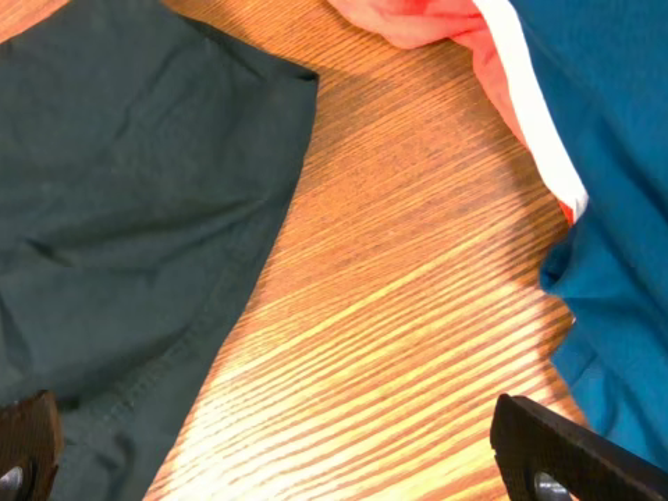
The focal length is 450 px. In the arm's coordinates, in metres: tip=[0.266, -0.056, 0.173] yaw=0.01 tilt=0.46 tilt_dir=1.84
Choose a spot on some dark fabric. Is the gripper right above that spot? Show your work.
Dark fabric: at (64, 208)
Going straight down, the gripper lands at: (323, 310)
Error right in the image ≈ -0.174 m
Error up in the image ≈ 0.065 m
Image right, in the arm's axes = (cos(yaw), sin(yaw)) = (cos(0.01), sin(0.01)) = (1.000, 0.010)
Image up, in the arm's axes = (-sin(yaw), cos(yaw)) = (-0.010, 1.000)
Move = error right · image right + error up · image up = -0.174 · (1.000, 0.010) + 0.065 · (-0.010, 1.000) = (-0.175, 0.063) m
Target = tip + move = (0.266, -0.056) + (-0.175, 0.063) = (0.091, 0.007) m
Distance to move = √((-0.175)² + 0.063²) = 0.186 m
Lined up (within 0.02 m)? 0.186 ≥ 0.02, so no
